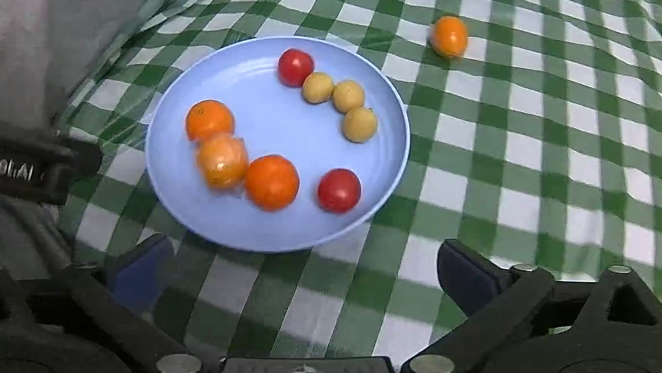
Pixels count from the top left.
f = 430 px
Prompt: If this picture were rotated 90 degrees clockwise, which of the yellow fruit at (359,124) or the orange at (273,181) would be further left?
Response: the orange

Prompt: If a slot were just wide enough for the blue plate at (273,116) to pass through, could the orange at (273,181) pass through it too?
Response: yes

Prompt: To photograph it on a seamless paper sweep, which of the yellow fruit at (359,124) or the blue plate at (273,116) would need the shorter sheet?
Response: the yellow fruit

